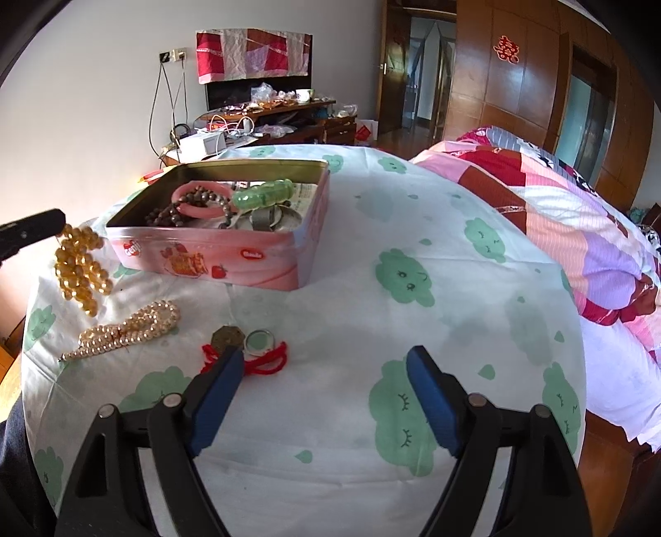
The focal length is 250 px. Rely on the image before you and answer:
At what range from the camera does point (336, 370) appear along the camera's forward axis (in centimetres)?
13.7

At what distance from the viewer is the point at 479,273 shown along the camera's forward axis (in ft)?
0.624

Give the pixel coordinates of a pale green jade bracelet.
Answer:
(262, 197)

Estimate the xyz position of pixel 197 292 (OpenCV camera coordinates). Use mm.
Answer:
(-95, 8, 176)

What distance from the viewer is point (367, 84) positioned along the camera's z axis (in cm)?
218.7

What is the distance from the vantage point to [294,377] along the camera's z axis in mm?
135

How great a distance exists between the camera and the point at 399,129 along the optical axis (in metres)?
3.235

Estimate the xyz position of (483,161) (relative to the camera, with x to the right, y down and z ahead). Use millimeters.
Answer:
(498, -373, 603)

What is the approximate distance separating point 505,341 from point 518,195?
1.672 feet

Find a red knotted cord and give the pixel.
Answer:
(264, 361)

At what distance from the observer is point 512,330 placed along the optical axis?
0.147 metres

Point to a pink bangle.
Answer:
[198, 206]

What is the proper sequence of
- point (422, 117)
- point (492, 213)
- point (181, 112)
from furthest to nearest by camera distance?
point (422, 117) → point (181, 112) → point (492, 213)

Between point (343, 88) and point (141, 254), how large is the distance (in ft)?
8.566

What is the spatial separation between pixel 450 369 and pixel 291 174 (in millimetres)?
247

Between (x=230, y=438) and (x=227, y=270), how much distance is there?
0.374ft

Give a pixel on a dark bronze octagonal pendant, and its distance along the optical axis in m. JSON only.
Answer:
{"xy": [227, 336], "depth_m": 0.152}

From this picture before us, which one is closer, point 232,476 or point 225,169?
point 232,476

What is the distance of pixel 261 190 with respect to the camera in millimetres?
222

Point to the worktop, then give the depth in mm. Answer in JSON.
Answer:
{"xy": [413, 214], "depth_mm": 254}

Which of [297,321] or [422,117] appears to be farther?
[422,117]

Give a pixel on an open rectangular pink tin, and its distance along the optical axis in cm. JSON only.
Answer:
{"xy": [231, 255], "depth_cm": 16.4}

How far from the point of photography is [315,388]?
13.0 centimetres
